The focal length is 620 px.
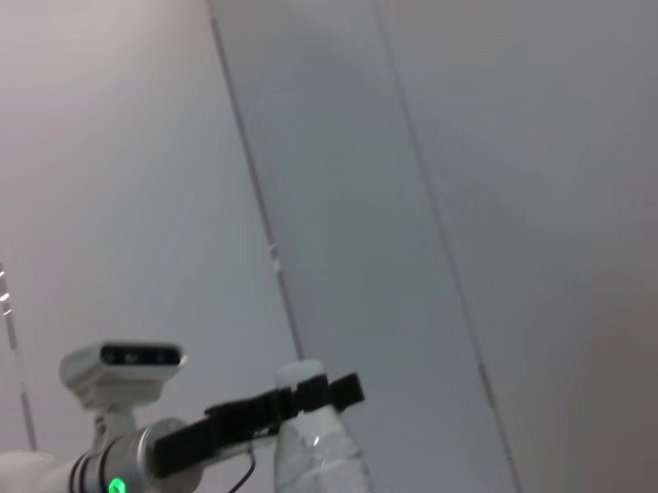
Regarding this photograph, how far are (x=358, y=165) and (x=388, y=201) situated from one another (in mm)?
74

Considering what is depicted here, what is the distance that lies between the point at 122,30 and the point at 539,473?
2.958ft

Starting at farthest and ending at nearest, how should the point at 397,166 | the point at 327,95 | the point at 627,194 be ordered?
the point at 327,95 → the point at 397,166 → the point at 627,194

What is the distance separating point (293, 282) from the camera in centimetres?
100.8

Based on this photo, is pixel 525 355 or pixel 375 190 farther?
pixel 375 190

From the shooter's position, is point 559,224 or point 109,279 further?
point 109,279

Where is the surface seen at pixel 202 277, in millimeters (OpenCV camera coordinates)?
(-213, 47, 990)

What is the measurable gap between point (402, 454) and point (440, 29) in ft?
1.771

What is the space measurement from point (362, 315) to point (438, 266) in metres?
0.177

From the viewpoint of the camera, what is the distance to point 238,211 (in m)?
1.052

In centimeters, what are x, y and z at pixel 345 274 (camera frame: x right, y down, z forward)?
(1.4, 3.8, 88.4)

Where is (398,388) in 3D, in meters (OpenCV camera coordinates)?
(0.083, 0.187, 0.825)

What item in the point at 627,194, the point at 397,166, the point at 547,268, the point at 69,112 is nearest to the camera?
the point at 627,194

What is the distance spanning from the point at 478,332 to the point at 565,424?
129 mm

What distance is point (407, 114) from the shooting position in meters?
0.732

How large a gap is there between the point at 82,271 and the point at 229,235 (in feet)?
0.769

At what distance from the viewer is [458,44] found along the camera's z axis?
0.657 m

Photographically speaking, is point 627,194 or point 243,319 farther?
point 243,319

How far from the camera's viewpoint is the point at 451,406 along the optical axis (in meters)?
0.745

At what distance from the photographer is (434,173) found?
71.1 centimetres

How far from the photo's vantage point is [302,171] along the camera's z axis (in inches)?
36.78

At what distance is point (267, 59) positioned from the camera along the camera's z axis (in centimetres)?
96.7

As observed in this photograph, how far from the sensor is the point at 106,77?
998 mm
